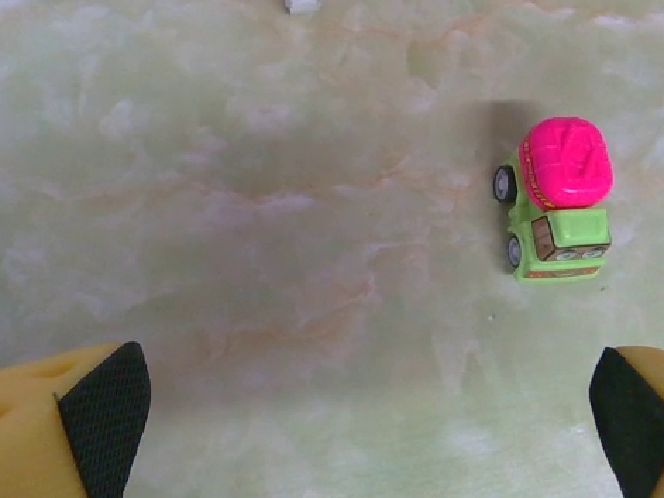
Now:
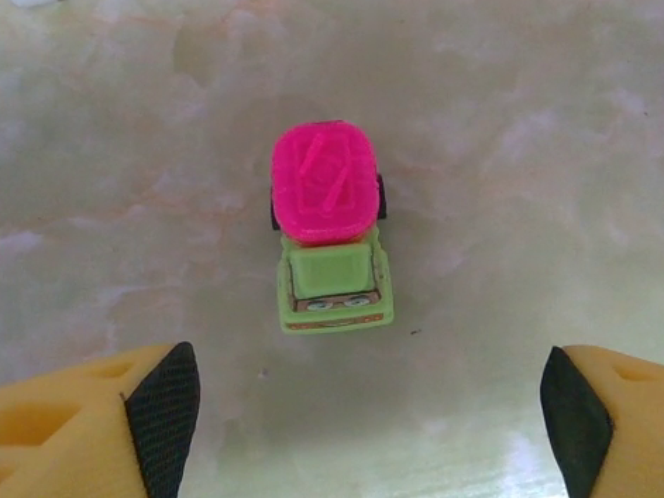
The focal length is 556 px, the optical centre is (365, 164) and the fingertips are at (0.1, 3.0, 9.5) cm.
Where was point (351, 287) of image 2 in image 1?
[598, 239]
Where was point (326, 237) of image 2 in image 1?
[581, 201]
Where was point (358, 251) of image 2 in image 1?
[601, 213]
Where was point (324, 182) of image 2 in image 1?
[579, 160]
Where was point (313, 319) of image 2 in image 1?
[552, 268]
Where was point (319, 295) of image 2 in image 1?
[574, 245]
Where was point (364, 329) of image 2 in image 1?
[572, 282]
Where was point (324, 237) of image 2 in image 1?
[580, 201]
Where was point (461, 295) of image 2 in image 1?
[634, 262]
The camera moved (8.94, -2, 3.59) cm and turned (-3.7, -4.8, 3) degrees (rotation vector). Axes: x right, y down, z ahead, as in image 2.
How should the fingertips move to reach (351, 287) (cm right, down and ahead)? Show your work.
Same point in image 1: (598, 239)
Lens distortion: small
With the camera's turn undone = (598, 239) rotated by (3.7, 4.8, -3) degrees = (656, 191)
Parallax in x = 656 − 351 = 305 px
Pixels from centre = 656 − 365 = 291 px
Depth = (focal length × move right − pixels from centre × move ahead) ÷ parallax = (556 × 8.94 − 291 × 3.59) ÷ 305 = (4970.64 − 1044.69) ÷ 305 = 3925.95 ÷ 305 = 12.9 cm
Right of the camera = (x − centre x) × depth ÷ focal length = (351 − 365) × 12.9 ÷ 556 = -0.3 cm
Down from the camera = (y − centre y) × depth ÷ focal length = (287 − 164) × 12.9 ÷ 556 = 2.9 cm
Offset = (right, down, depth) − fingertips = (-0.3, 2.9, 12.9) − (0.1, 3.0, 9.5) = (-0.4, -0.1, 3.4) cm
If I closed now, would that point be between the fingertips? no
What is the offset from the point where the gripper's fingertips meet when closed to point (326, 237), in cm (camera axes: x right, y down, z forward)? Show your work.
Same point in image 1: (581, 201)
Lens distortion: small
With the camera's turn undone = (581, 201) rotated by (3.7, 4.8, -3) degrees = (637, 153)
Parallax in x = 637 − 326 = 311 px
Pixels from centre = 637 − 365 = 272 px
Depth = (focal length × move right − pixels from centre × move ahead) ÷ parallax = (556 × 8.94 − 272 × 3.59) ÷ 311 = (4970.64 − 976.48) ÷ 311 = 3994.16 ÷ 311 = 12.8 cm
Right of the camera = (x − centre x) × depth ÷ focal length = (326 − 365) × 12.8 ÷ 556 = -0.9 cm
Down from the camera = (y − centre y) × depth ÷ focal length = (237 − 164) × 12.8 ÷ 556 = 1.7 cm
Offset = (right, down, depth) − fingertips = (-0.9, 1.7, 12.8) − (0.1, 3.0, 9.5) = (-1.0, -1.3, 3.3) cm
If I closed now, would that point be between the fingertips? no
